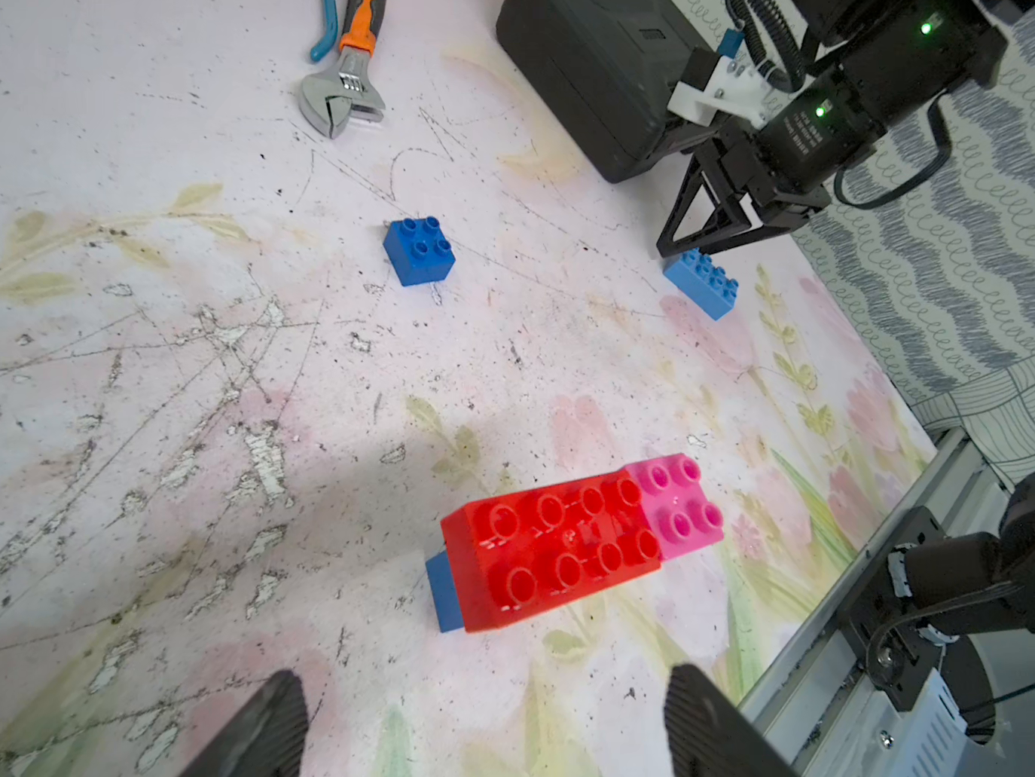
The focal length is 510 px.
Sweeping across the picture rightward, which of the pink brick at [676, 503] or the loose blue square lego brick at [419, 250] gets touched first?
The loose blue square lego brick
Would a small pan to the left move the pink brick at [676, 503] closer to the edge of the picture?
Yes
